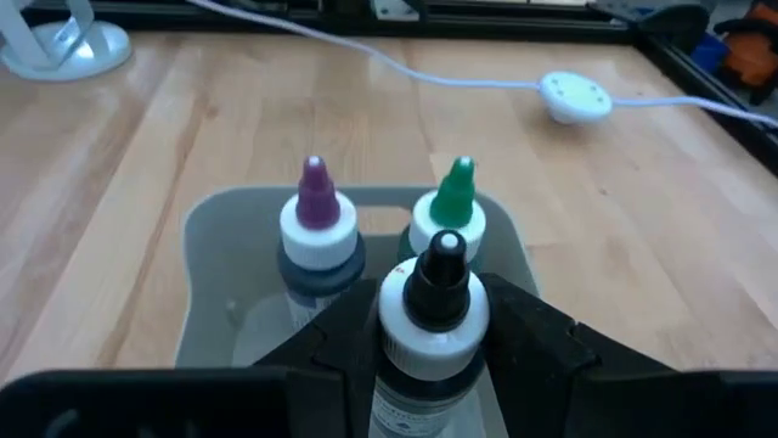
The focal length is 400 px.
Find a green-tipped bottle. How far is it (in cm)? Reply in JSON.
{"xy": [446, 211], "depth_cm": 13.6}
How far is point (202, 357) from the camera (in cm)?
16.5
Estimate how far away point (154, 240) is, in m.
0.248
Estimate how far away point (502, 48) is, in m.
0.460
